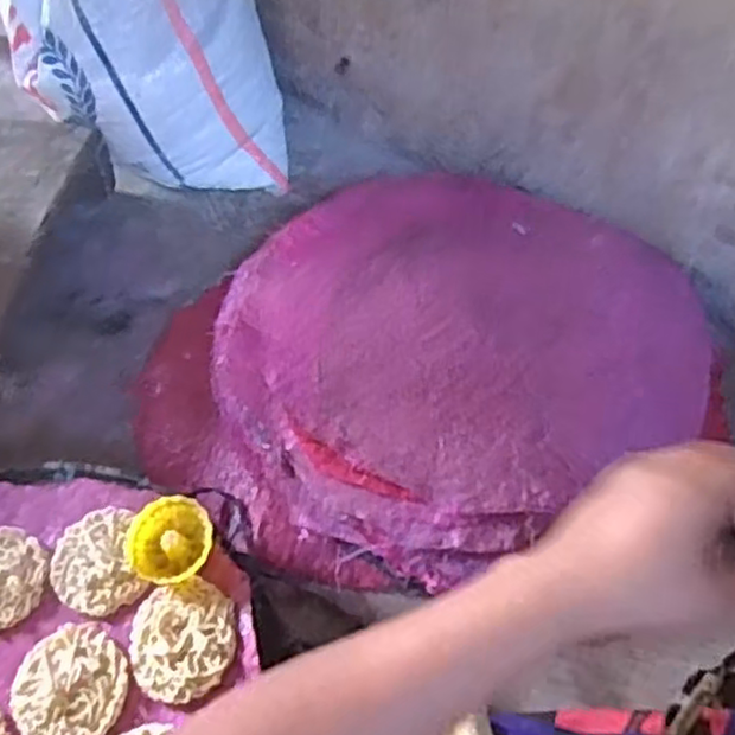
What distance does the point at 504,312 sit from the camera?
77.2 cm

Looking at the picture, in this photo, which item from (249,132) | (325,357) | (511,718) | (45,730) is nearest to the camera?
(45,730)

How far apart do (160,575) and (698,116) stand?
1.856 feet

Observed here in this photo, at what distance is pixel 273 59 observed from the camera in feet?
3.247

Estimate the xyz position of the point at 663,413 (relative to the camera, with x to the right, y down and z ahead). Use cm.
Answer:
(23.9, 3.5, 69.6)

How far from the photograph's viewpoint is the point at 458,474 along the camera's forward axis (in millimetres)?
680

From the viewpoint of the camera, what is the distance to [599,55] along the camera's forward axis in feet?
2.330

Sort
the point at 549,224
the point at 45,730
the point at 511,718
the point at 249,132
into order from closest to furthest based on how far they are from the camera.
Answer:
1. the point at 45,730
2. the point at 511,718
3. the point at 549,224
4. the point at 249,132

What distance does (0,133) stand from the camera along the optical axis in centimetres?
88.1

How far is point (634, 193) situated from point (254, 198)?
41.6 centimetres

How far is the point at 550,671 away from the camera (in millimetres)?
647

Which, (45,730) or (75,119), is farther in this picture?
(75,119)

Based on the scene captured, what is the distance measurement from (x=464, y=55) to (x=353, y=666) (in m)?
0.638

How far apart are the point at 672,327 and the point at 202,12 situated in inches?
22.08

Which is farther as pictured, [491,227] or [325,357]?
[491,227]

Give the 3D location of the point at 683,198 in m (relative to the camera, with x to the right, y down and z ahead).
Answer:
(0.283, -0.153, 0.748)

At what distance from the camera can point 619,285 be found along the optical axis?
771 mm

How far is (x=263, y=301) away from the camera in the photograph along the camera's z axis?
2.578 ft

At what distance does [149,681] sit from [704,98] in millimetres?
612

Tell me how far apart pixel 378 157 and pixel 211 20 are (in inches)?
10.26

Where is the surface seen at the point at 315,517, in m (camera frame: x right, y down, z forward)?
(-0.043, 0.120, 0.686)

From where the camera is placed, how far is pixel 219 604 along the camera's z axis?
0.599 meters

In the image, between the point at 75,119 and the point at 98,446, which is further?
the point at 75,119
